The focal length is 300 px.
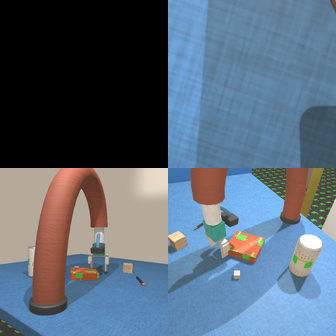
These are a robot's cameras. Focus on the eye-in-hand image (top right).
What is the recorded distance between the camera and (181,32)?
10.8 centimetres

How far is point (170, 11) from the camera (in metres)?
0.11

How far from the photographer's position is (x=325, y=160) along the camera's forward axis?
0.333 ft

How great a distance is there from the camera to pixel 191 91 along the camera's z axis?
0.11m

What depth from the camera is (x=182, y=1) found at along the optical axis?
4.18 inches
